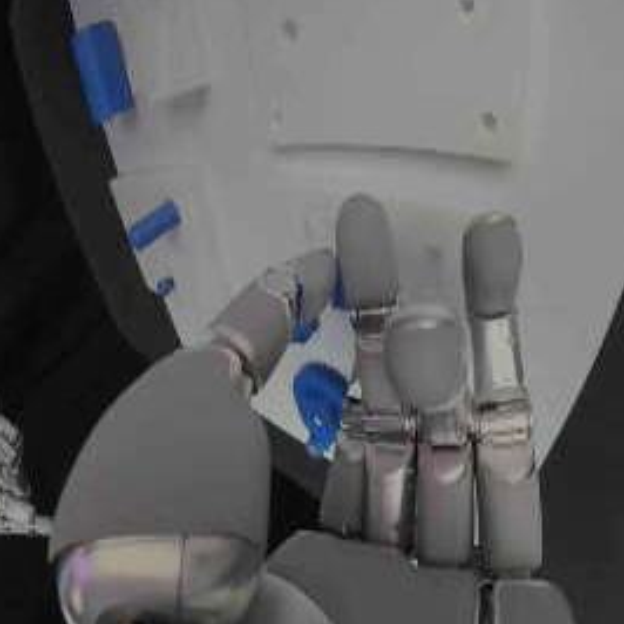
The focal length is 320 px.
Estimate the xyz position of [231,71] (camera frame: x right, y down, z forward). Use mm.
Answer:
(-41, -101, 145)

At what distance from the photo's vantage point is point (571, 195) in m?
0.085

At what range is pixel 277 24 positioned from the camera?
11.1 cm

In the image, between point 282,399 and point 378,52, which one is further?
point 282,399

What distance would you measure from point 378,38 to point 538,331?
0.110m

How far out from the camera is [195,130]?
7.09 inches

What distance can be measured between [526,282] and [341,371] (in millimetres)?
128

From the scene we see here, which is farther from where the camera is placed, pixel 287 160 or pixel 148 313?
pixel 148 313

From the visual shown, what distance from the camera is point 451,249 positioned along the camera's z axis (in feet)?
0.387

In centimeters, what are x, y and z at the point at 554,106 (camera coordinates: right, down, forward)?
(7.7, -5.5, 7.7)

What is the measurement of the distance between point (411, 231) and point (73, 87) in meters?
0.377

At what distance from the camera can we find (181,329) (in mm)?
334

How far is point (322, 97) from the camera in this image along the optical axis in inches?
4.63

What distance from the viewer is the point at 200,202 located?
20.1 cm

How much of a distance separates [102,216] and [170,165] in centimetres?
23.9

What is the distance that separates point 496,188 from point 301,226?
9.5 centimetres

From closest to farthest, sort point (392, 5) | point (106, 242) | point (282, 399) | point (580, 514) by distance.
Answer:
point (392, 5)
point (580, 514)
point (282, 399)
point (106, 242)

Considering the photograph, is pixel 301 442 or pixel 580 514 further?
pixel 301 442

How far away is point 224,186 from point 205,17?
0.269ft

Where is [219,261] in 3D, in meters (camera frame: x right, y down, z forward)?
(-0.067, -0.030, 0.225)

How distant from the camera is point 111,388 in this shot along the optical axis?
1.095 meters

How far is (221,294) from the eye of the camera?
0.244 m

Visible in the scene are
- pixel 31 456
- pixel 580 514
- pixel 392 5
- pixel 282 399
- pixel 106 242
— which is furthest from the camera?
pixel 31 456
